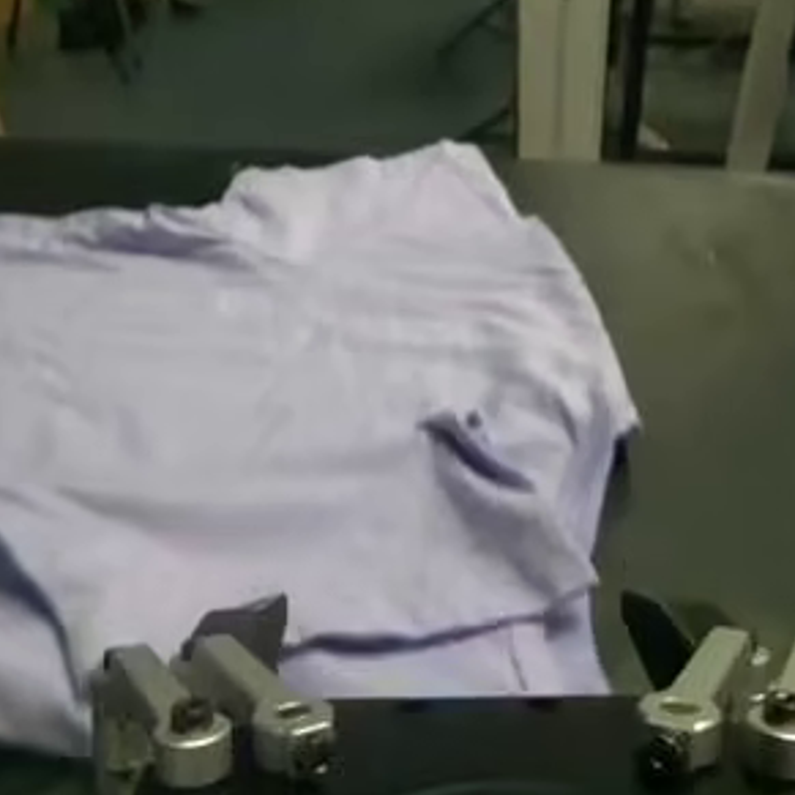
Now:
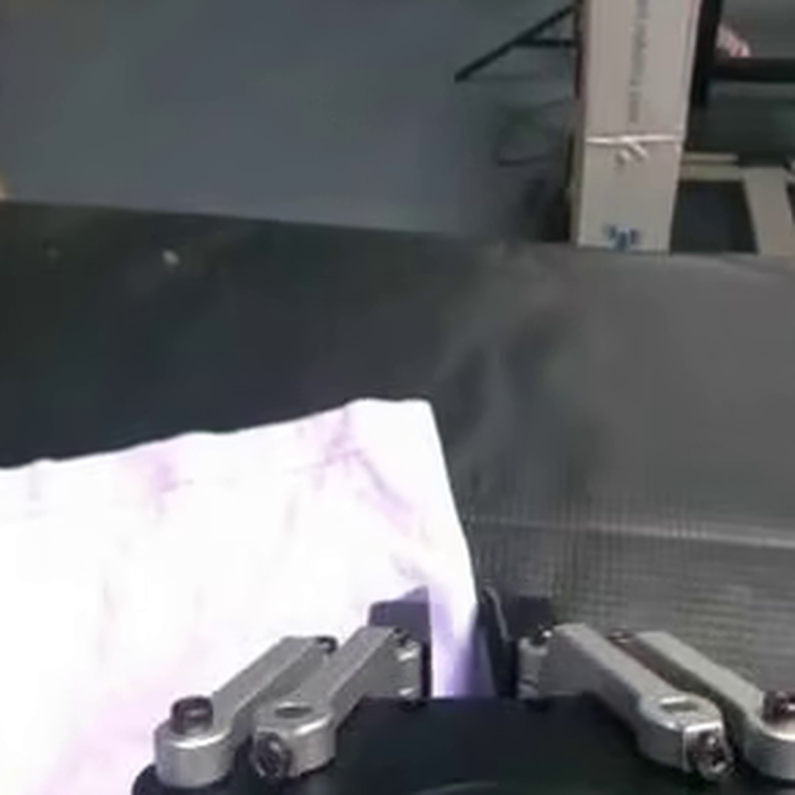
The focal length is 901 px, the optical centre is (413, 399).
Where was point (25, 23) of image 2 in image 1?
[23, 119]
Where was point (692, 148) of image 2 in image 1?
hidden
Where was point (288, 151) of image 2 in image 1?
hidden
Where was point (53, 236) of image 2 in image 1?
[157, 156]
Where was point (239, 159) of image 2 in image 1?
hidden
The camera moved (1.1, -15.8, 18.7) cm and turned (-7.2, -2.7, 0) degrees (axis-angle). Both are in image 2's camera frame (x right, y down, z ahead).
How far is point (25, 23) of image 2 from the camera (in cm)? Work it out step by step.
In image 1: (23, 119)
Lens distortion: small
Corrected for the turn = (23, 119) rotated by (7.2, 2.7, 0) degrees = (55, -4)
Disparity in x = 55 - 25 = 30 px
Pixels from centre = 55 - 413 = -358 px
Depth = (focal length · move right - pixels from centre · move ahead) / disparity = (901 · 1.1 - (-358) · 18.7) / 30 = (991.1 - (-6694.6)) / 30 = 7685.7 / 30 = 256.2 cm
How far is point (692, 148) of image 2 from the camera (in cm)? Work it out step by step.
In image 1: hidden, so can't triangulate
Depth ≈ 185.3 cm
